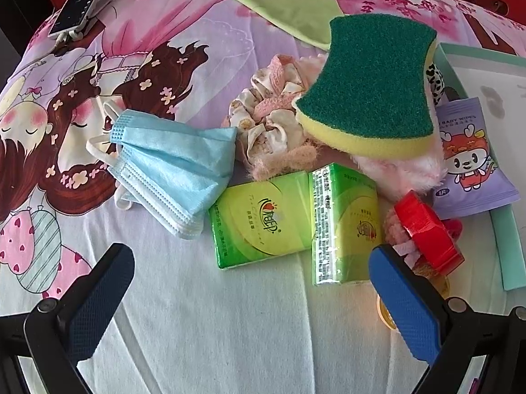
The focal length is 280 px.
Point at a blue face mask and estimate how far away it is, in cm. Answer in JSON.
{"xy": [173, 162], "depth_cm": 16.6}
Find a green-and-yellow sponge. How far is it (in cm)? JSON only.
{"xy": [369, 86], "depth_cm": 13.7}
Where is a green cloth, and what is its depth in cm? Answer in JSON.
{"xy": [292, 9], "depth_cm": 28.3}
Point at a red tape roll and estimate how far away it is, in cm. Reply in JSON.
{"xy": [428, 234], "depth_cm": 12.1}
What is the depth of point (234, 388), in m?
0.129
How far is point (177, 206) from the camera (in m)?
0.161
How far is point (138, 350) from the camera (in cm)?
14.3
